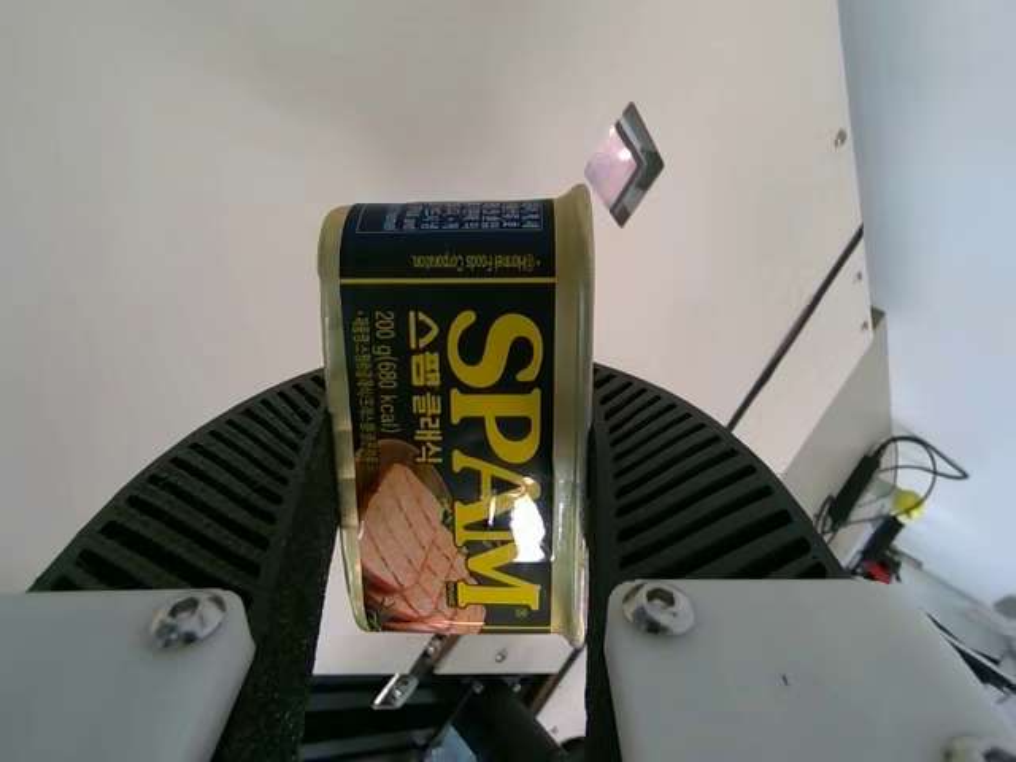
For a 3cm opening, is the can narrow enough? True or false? false
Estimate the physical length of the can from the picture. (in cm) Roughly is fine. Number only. 8
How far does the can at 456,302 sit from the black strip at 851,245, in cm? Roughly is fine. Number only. 70
